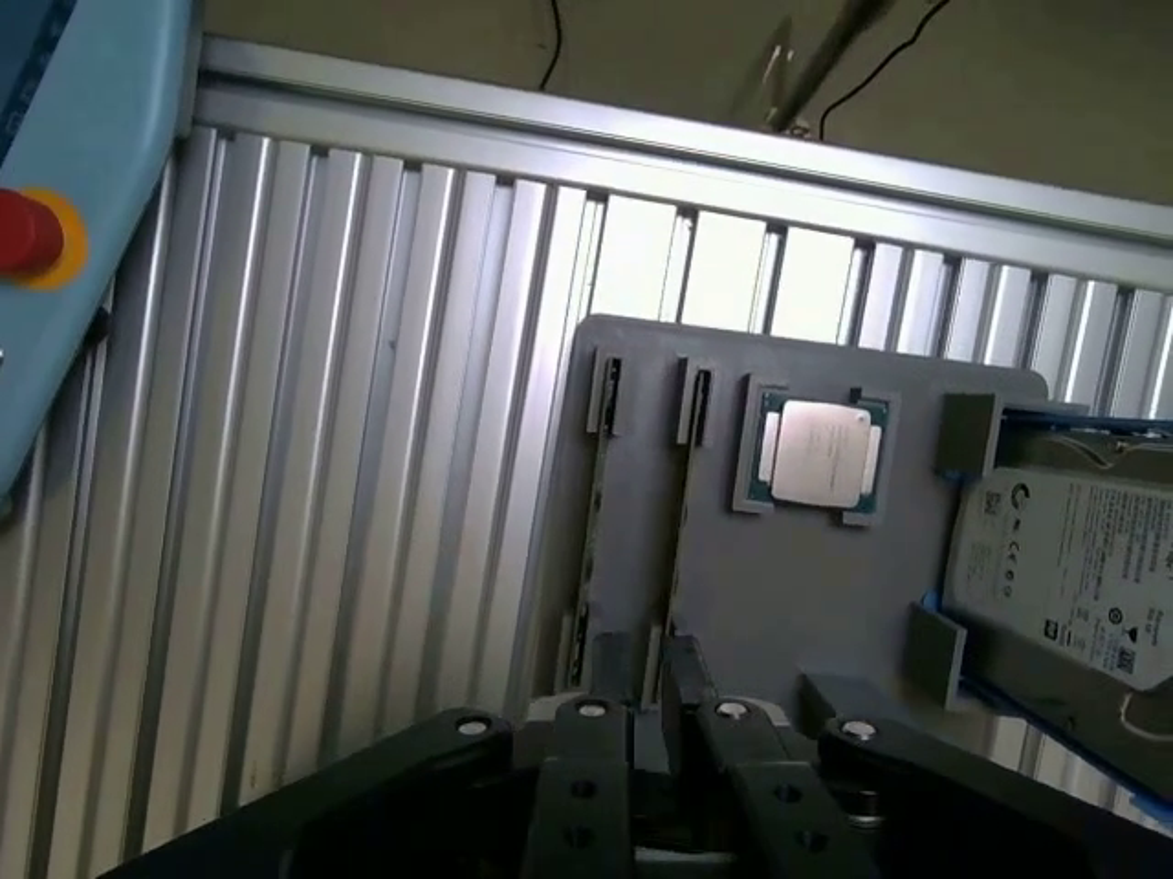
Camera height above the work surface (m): 0.313
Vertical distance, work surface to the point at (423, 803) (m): 0.224
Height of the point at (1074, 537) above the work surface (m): 0.079
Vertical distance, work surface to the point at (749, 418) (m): 0.016
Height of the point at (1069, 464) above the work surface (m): 0.070
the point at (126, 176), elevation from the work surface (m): 0.046
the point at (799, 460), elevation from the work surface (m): 0.018
